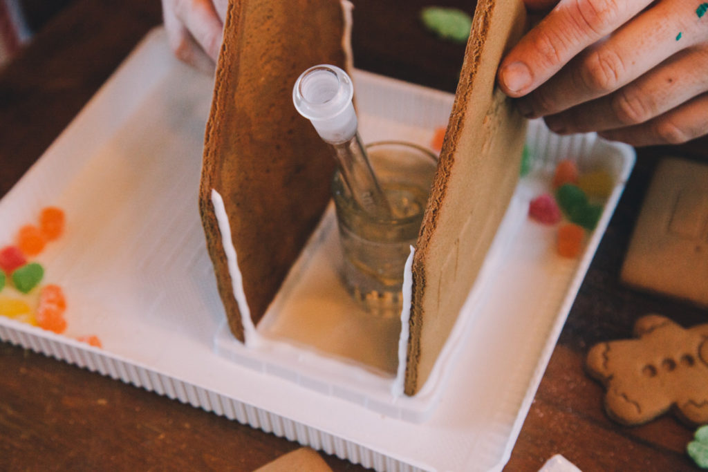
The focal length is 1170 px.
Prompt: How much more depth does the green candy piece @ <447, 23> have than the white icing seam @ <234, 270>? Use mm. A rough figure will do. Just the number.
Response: 167

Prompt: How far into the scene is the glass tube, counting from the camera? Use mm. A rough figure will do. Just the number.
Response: 429

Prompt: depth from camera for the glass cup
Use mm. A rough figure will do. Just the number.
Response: 480

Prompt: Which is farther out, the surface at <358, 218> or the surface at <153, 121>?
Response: surface at <153, 121>

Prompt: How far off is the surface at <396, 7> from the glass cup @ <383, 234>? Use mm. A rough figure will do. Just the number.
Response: 211

